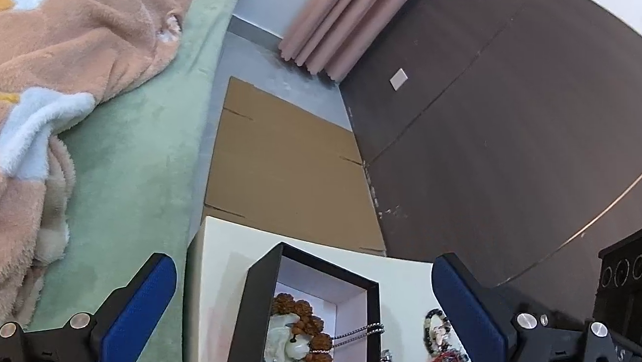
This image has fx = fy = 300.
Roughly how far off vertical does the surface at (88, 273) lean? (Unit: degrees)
88
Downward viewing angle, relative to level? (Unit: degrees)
36
